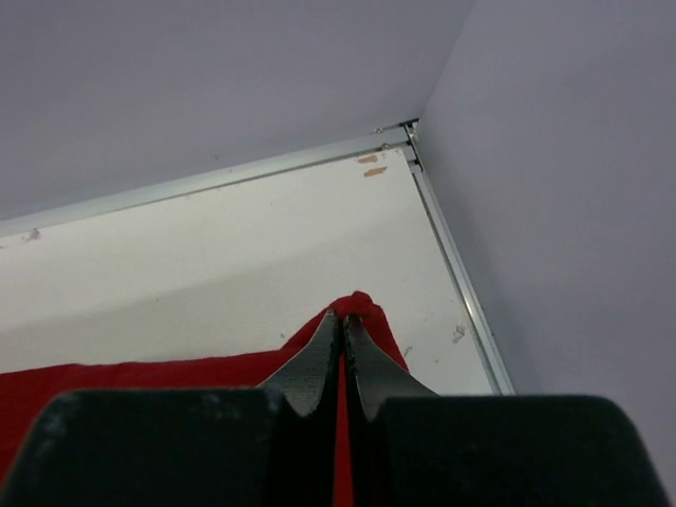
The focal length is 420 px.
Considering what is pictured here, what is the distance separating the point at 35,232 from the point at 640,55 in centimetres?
57.7

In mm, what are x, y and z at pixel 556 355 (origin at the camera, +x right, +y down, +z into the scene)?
(214, 97, 422)

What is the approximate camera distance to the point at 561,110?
329mm

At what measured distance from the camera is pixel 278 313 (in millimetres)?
464

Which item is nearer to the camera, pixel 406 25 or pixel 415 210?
pixel 406 25

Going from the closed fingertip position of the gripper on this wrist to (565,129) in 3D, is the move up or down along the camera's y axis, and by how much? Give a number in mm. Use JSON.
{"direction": "up", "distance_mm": 123}

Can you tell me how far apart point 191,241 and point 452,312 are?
31.3cm

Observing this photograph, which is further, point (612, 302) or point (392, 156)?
point (392, 156)

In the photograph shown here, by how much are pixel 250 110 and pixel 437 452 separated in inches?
17.30

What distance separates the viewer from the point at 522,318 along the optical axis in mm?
460

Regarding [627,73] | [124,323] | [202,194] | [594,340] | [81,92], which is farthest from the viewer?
[202,194]

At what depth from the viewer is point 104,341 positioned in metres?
0.435

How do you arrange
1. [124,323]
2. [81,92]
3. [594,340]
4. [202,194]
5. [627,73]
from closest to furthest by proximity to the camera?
[627,73] → [81,92] → [594,340] → [124,323] → [202,194]

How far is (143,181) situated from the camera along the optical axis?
47.6 centimetres

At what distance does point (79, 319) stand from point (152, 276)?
0.279 feet

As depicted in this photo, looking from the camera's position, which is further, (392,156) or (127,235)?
(392,156)

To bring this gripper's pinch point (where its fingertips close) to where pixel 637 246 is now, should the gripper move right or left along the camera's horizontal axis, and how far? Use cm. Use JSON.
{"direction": "right", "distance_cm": 21.2}

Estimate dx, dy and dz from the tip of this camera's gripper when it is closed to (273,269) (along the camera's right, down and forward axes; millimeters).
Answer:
(-83, -7, 328)

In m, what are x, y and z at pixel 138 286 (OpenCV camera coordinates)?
(-0.228, 0.029, 0.454)

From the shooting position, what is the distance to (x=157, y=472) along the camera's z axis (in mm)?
30

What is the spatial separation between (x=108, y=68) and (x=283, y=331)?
0.291 metres

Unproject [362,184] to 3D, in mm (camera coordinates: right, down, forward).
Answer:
(20, -95, 520)

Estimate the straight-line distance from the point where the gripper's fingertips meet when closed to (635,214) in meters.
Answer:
0.257

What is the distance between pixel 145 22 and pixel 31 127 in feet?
0.485

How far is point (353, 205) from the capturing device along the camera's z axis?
51.1cm

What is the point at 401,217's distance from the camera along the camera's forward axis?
1.687ft

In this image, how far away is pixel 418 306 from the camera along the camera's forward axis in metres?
0.485
